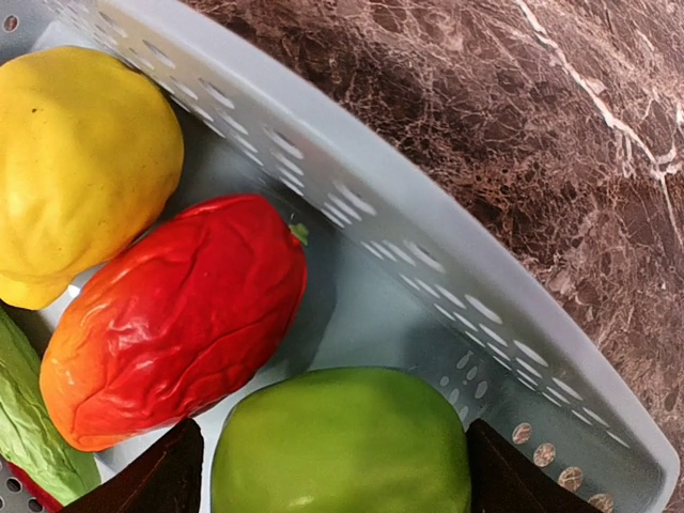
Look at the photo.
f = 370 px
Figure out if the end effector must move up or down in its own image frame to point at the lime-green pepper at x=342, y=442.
up

